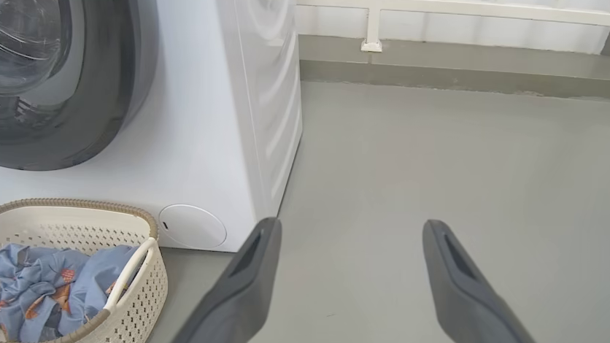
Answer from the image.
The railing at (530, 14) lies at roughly 1067 millimetres from the camera.
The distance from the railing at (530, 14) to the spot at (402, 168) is 727 millimetres.
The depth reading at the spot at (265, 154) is 596 millimetres.
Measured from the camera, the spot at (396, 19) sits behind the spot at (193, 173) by 749 millimetres.
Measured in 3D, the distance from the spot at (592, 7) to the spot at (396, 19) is 621 millimetres.
